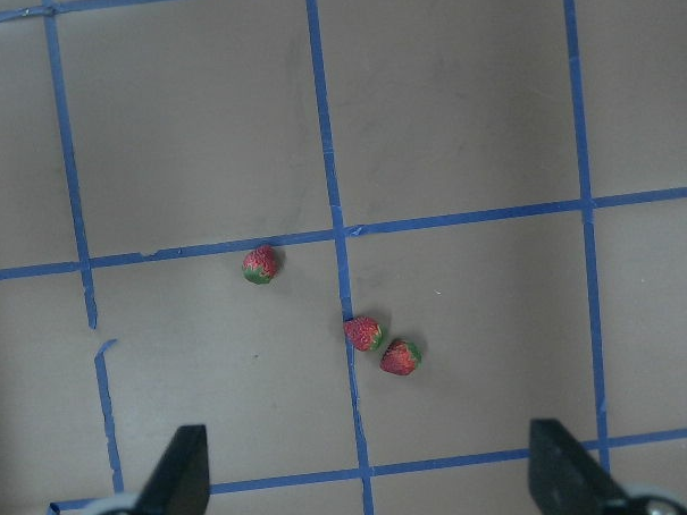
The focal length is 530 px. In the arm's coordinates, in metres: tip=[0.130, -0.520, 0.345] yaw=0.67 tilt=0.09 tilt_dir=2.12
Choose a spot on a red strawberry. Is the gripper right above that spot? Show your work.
Red strawberry: pixel (403, 356)
Spot straight below the gripper: (338, 298)
Gap right in the image ≈ 0.057 m
Gap up in the image ≈ -0.052 m
Image right, in the arm's axes = (cos(yaw), sin(yaw)) = (cos(0.67), sin(0.67)) = (0.784, 0.621)
Image up, in the arm's axes = (-sin(yaw), cos(yaw)) = (-0.621, 0.784)
Move = gap right · image right + gap up · image up = 0.057 · (0.784, 0.621) + (-0.052) · (-0.621, 0.784) = (0.077, -0.005) m
New position = tip + move = (0.130, -0.520) + (0.077, -0.005) = (0.207, -0.525) m
Length of the move = √(0.077² + (-0.005)²) = 0.077 m
Lined up (within 0.02 m)? 0.077 ≥ 0.02, so no
